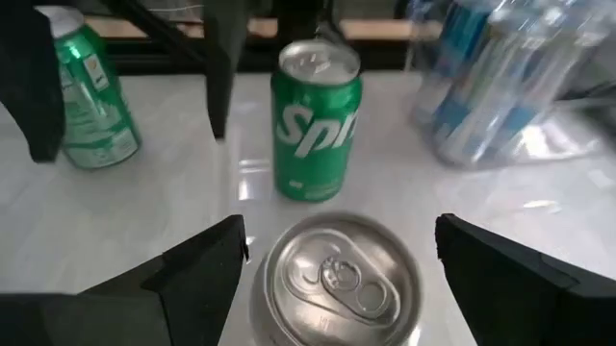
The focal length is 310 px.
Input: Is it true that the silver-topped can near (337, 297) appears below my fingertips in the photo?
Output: yes
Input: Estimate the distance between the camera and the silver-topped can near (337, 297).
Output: 4.2 inches
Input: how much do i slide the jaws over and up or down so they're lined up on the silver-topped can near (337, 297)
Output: 0.1 inches left, then 0.8 inches down
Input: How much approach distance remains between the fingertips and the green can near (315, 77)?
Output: 4.3 inches
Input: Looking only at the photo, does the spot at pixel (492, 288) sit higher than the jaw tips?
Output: no
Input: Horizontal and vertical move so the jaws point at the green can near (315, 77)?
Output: 0.4 inches left, then 1.7 inches up
